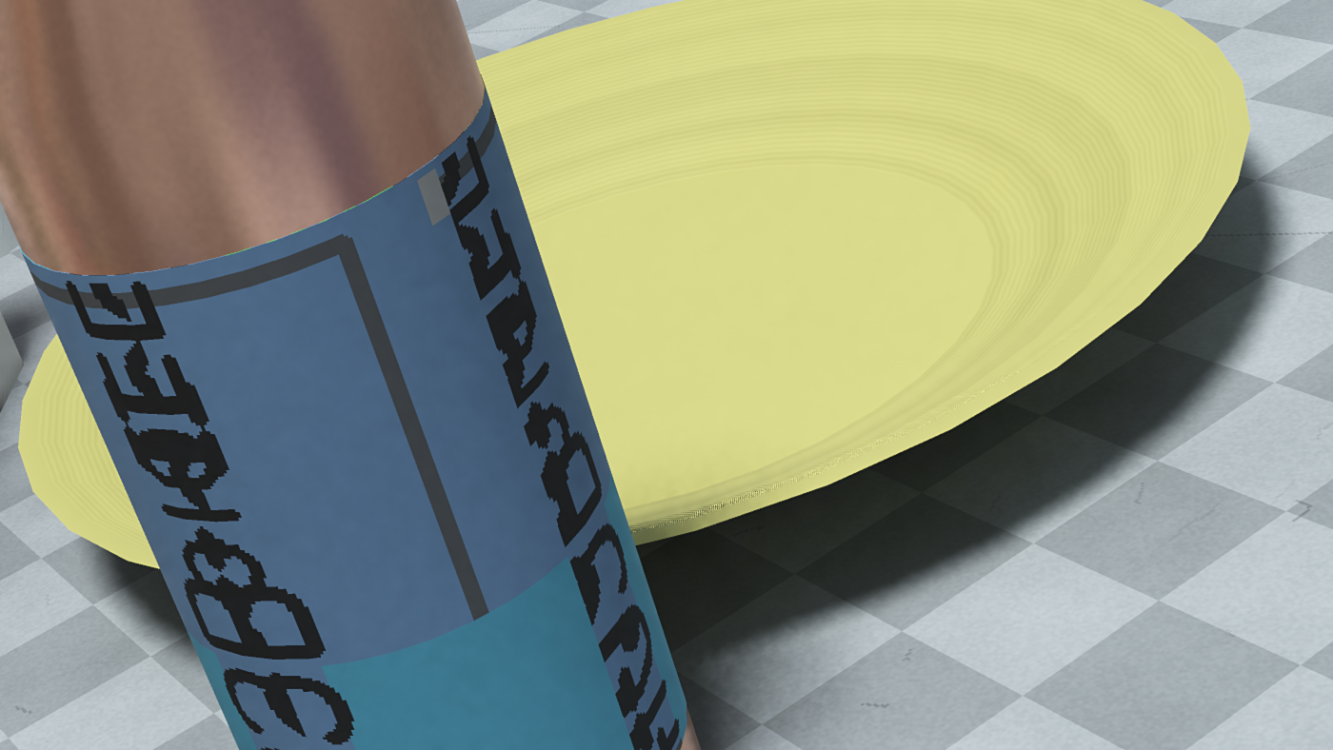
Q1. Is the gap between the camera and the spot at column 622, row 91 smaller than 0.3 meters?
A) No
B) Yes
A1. A

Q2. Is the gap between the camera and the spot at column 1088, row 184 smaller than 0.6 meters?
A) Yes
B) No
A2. A

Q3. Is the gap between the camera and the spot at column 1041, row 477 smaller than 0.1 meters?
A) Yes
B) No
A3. B

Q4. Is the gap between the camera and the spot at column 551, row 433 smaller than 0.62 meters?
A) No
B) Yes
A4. B

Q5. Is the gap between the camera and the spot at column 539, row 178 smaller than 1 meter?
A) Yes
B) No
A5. A

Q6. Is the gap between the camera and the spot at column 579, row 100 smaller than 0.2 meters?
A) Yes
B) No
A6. B

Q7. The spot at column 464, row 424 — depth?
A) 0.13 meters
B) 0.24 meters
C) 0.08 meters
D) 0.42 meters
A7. B

